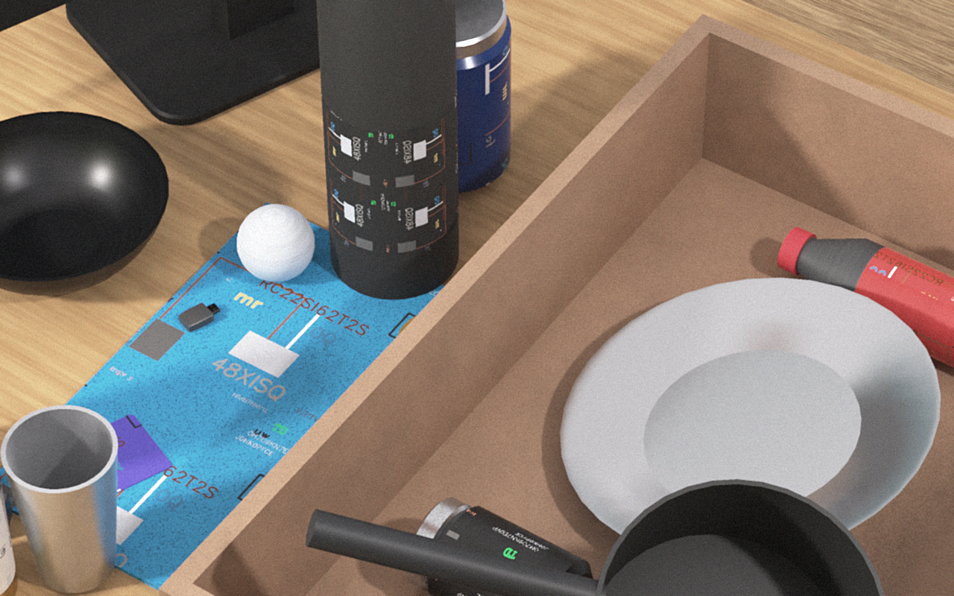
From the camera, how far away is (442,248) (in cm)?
217.4

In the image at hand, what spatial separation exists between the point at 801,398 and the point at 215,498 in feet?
1.243

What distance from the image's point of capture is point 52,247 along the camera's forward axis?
2.223m

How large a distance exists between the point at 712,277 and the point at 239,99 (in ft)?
1.222

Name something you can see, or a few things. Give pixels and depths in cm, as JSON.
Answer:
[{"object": "ball", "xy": [276, 243], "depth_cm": 216.3}, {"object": "plug", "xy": [198, 316], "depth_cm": 217.0}]

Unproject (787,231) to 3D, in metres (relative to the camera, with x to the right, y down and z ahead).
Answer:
(0.213, -0.046, 2.231)

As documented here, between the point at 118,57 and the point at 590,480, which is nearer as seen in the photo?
the point at 590,480

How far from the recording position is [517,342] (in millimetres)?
2135

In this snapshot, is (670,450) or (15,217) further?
(15,217)

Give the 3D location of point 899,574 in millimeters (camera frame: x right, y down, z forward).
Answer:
(263, 172, 2022)

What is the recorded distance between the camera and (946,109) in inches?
91.30

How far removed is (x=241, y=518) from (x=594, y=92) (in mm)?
557

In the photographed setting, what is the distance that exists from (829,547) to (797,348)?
0.772ft

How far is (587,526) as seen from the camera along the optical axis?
205.0cm

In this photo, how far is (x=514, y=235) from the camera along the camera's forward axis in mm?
2065

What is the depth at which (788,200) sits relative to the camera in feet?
7.388

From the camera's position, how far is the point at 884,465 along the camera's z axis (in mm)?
2012

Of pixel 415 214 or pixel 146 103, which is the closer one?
pixel 415 214
